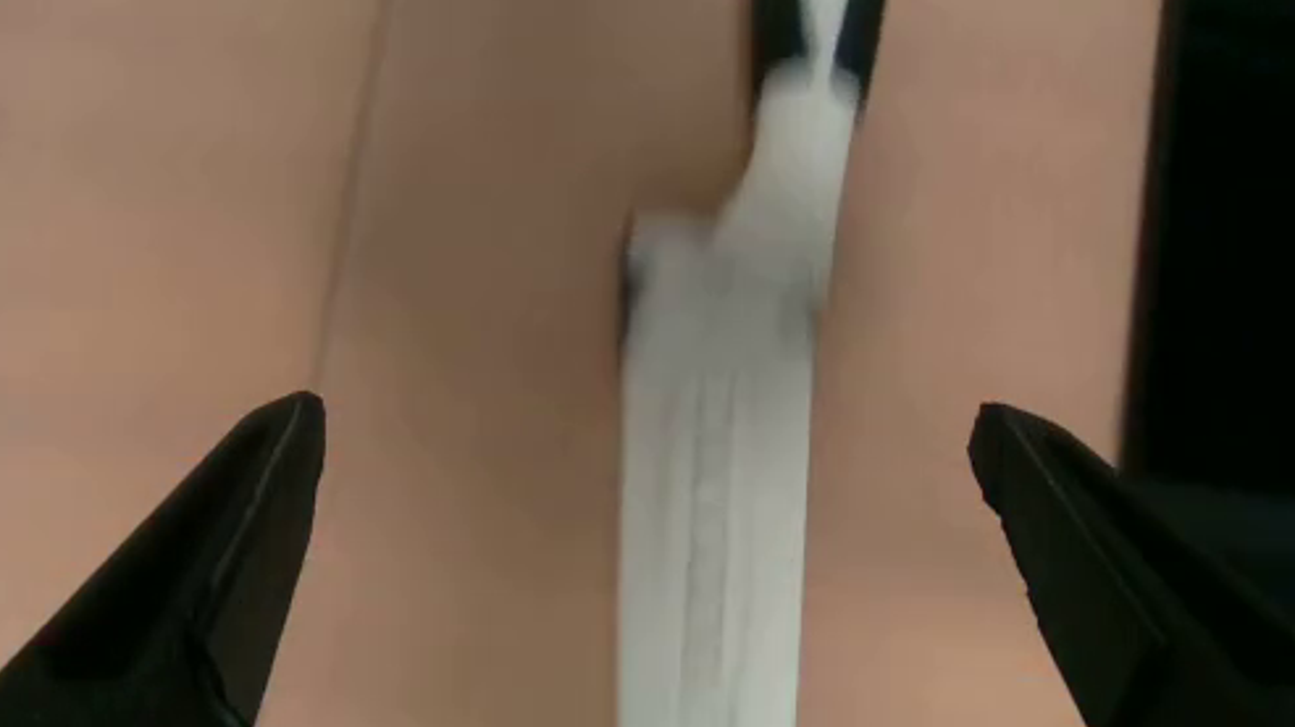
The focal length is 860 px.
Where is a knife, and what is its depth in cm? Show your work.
Position in the image: (726, 604)
Edges: (624, 422), (807, 442)
Size in pixels = sqrt((807 - 624)^2 + (442 - 422)^2) = 184 px
Physical size ≈ 4.5 cm
Distance from the camera = focal length * physical size / size in pixels = 860 * 4.5 / 184 = 21.0 cm
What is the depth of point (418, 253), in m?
0.224
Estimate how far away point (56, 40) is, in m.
0.228
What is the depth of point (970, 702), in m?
0.212
